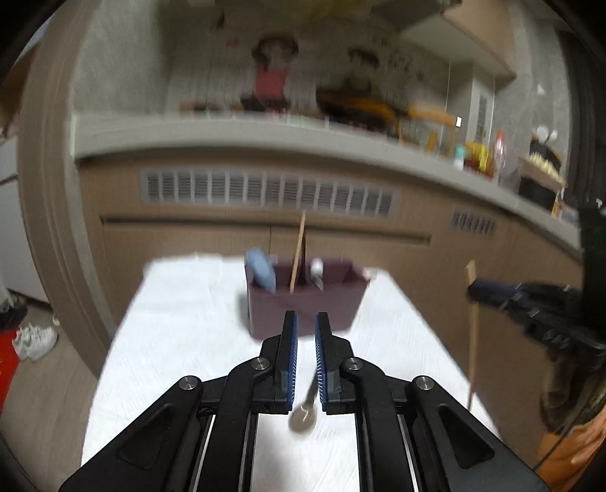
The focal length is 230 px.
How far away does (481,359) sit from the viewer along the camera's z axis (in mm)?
729

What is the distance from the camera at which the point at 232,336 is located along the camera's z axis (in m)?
0.353

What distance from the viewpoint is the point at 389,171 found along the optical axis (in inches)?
19.14

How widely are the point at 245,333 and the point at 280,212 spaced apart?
262mm

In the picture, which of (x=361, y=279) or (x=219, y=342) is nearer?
(x=219, y=342)

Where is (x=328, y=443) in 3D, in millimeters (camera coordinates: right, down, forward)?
(30, 230, 216)

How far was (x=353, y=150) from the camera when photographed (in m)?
0.428

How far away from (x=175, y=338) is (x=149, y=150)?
376mm

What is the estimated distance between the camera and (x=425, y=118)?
0.581 m

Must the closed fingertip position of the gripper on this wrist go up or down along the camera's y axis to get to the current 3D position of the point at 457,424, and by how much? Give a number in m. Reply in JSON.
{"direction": "down", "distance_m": 0.018}

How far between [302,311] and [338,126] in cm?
59.5

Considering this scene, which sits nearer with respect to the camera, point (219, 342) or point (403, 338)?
point (219, 342)

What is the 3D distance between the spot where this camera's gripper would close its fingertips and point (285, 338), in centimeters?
3.3

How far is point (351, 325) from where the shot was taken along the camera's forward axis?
15.76 inches

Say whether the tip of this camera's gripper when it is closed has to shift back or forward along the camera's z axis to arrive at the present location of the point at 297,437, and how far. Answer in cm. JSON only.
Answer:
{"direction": "forward", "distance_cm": 9.0}

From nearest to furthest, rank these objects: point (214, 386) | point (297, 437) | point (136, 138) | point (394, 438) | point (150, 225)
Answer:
point (394, 438)
point (214, 386)
point (297, 437)
point (136, 138)
point (150, 225)

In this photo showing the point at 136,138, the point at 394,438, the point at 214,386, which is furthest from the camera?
the point at 136,138

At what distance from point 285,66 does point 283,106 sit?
7.79 inches

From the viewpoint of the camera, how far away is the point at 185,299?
40.1 cm

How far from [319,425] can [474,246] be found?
74.1cm

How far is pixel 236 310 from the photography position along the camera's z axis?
406 millimetres

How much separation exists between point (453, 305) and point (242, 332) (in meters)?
0.807

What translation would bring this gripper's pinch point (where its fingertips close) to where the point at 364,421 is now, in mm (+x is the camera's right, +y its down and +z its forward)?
(18, 15, -76)

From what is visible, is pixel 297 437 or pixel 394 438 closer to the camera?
pixel 394 438

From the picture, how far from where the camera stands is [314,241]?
1.777 feet

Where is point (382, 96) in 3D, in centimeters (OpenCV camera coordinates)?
(37.4, -75.5, 87.0)

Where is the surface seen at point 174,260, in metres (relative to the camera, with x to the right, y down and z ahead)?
(-0.307, 0.012, 0.495)
